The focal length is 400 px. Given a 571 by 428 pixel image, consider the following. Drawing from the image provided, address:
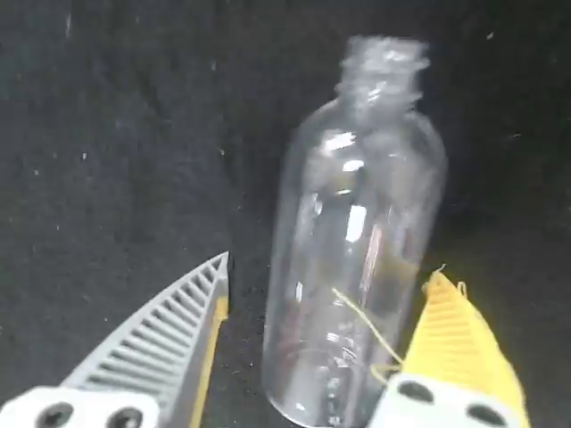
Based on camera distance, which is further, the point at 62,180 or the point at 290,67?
the point at 62,180

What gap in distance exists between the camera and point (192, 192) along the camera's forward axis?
140 mm

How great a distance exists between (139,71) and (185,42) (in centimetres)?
1.7

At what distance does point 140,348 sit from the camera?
0.090 meters

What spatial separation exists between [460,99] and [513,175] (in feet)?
0.100

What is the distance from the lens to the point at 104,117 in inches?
5.20

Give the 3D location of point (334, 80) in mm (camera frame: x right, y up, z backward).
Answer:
(18, 38, -121)

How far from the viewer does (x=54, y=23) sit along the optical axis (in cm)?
12.2

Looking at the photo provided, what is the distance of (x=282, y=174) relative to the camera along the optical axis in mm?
134

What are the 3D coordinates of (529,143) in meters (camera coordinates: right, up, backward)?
(0.077, 0.020, -0.123)

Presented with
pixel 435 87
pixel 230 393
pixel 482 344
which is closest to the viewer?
pixel 482 344

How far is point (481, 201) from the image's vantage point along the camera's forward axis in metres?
0.132

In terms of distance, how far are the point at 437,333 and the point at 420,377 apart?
22 mm

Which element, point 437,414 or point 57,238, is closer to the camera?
point 437,414

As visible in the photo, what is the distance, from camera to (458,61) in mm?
116

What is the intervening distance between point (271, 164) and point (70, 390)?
84 mm

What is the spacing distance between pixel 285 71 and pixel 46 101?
0.255 ft

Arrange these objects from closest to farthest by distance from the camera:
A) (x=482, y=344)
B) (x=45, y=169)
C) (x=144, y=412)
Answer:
(x=144, y=412) < (x=482, y=344) < (x=45, y=169)

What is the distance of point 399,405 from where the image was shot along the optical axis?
0.237 ft

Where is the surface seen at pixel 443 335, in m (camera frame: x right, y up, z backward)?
(0.040, -0.030, -0.097)

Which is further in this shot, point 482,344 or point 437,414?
point 482,344

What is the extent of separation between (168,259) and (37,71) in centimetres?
7.5

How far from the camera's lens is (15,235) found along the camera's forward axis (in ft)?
0.505
